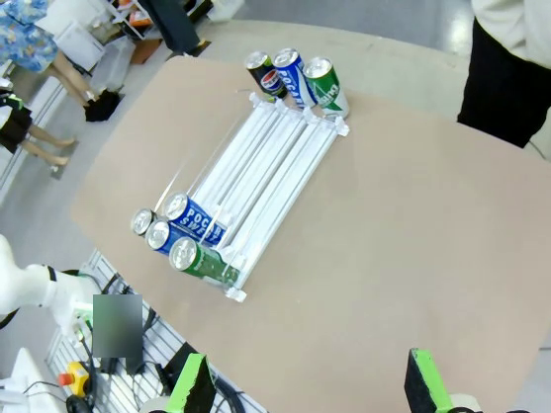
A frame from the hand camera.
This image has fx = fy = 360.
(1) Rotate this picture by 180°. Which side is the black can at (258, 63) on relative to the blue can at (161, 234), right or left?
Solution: left
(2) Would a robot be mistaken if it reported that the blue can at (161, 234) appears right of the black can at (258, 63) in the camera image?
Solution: yes
